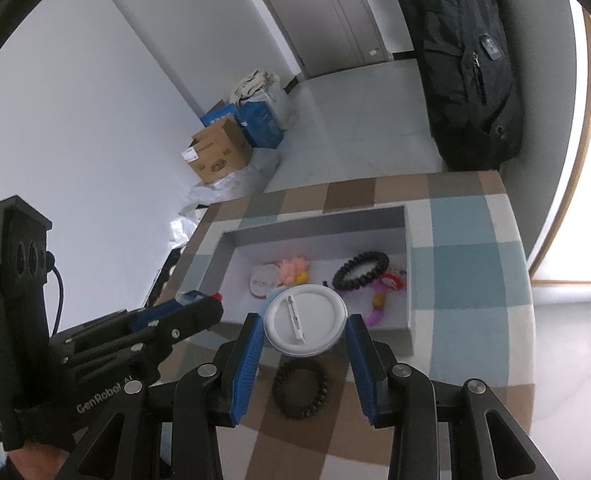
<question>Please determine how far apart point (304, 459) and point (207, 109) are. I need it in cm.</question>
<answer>It's about 158.9 cm.</answer>
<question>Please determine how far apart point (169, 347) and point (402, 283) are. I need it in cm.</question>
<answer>It's about 17.3 cm.</answer>
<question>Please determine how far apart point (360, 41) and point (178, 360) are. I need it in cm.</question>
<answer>It's about 250.0 cm.</answer>
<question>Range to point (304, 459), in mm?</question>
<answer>Depth: 143 mm.</answer>
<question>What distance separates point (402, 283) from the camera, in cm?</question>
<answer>Its depth is about 19.2 cm.</answer>
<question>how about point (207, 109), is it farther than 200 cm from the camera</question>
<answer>nope</answer>
